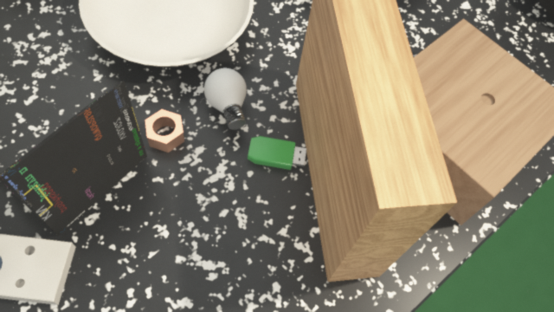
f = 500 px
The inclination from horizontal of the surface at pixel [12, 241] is 0 degrees.
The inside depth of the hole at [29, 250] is 0.01 m.
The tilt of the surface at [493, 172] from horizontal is 0 degrees.
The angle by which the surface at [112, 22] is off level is 32 degrees.
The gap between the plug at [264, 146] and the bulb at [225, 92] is 0.01 m.
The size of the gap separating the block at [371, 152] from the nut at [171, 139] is 0.09 m.
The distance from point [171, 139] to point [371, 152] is 0.17 m.
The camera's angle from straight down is 29 degrees.
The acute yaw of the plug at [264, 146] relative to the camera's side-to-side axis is 9 degrees.
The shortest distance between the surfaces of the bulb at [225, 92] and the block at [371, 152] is 0.04 m.
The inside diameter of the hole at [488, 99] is 0.01 m.
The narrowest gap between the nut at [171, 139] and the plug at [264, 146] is 0.05 m.
